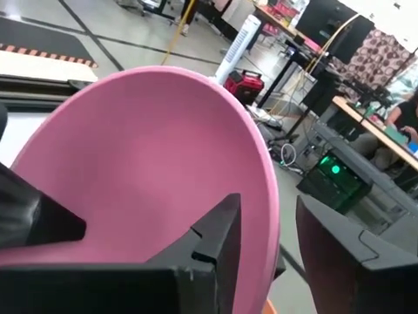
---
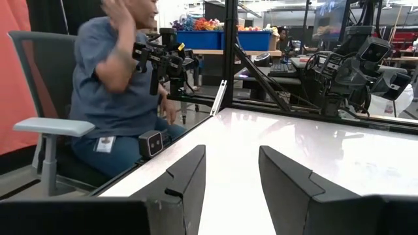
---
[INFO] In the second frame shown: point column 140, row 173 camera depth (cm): 36
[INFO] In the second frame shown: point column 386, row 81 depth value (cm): 52
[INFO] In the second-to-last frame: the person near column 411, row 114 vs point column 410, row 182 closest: point column 410, row 182
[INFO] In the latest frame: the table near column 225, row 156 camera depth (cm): 43
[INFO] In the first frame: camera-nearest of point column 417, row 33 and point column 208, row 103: point column 208, row 103
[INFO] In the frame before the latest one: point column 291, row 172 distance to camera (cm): 267
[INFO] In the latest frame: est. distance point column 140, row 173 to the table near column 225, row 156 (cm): 17
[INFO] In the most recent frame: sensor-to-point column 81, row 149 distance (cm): 60
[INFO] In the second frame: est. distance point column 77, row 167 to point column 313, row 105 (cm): 75
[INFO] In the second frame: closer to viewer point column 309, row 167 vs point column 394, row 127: point column 309, row 167
